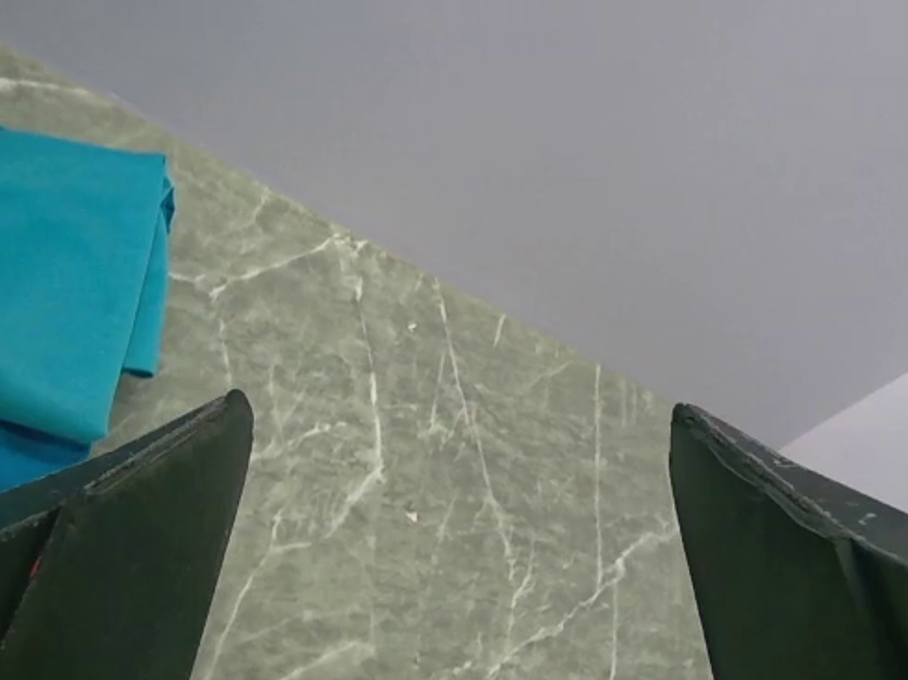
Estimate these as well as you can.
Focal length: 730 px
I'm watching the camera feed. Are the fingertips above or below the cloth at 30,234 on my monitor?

The fingertips appear below the cloth at 30,234 in the picture.

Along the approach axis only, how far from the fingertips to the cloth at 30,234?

The along-axis distance from the fingertips to the cloth at 30,234 works out to 19.6 cm.

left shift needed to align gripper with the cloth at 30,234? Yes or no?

Yes.

